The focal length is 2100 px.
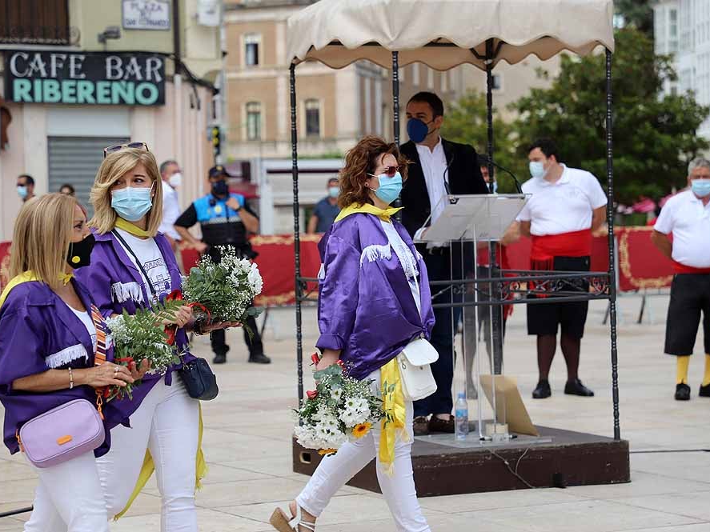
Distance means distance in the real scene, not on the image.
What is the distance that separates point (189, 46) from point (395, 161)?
99.8ft

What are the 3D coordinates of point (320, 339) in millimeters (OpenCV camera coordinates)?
(-151, 323, 9195)

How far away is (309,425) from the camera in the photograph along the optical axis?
8.77m

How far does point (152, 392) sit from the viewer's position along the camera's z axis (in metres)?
8.17

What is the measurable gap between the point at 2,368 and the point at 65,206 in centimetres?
64

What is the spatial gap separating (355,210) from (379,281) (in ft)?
1.61

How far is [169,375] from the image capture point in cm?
822

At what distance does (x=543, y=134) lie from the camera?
75.4m

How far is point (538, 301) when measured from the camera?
12052 millimetres

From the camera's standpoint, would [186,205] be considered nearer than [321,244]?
No

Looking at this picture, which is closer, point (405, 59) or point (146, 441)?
point (146, 441)

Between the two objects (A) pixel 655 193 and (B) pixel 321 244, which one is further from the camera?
(A) pixel 655 193

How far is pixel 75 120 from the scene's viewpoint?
125 ft

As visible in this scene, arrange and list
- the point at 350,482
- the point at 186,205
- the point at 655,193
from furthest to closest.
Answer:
1. the point at 655,193
2. the point at 186,205
3. the point at 350,482

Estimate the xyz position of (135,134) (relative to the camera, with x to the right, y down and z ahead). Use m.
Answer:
(-4.07, -2.45, 38.98)

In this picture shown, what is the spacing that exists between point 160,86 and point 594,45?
2706 centimetres

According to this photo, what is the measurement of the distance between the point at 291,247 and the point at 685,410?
12.1 meters

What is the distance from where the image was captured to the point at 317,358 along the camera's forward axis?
9403mm

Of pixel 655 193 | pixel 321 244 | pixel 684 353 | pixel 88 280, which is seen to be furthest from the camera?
pixel 655 193

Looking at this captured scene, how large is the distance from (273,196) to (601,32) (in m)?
51.2

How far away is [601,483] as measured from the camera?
11931 millimetres

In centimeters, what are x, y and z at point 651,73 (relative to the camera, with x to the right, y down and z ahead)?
(1071, -697, 7598)

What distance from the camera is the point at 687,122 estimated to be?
7603 cm
